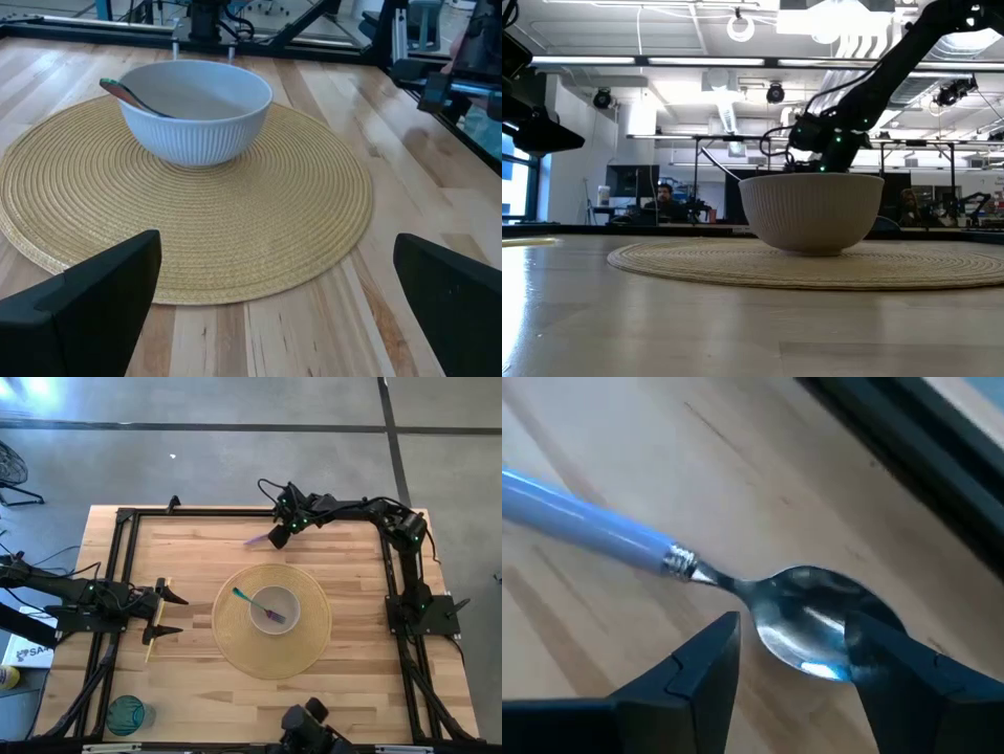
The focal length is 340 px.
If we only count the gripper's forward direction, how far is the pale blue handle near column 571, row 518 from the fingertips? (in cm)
2.2 cm
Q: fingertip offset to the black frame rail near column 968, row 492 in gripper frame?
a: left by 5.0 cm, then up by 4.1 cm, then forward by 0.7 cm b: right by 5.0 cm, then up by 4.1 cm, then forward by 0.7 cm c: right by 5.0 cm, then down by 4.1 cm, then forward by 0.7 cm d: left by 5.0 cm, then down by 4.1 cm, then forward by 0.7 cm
b
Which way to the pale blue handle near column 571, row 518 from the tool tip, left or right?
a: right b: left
b
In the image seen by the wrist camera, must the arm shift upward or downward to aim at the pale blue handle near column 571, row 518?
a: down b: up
b
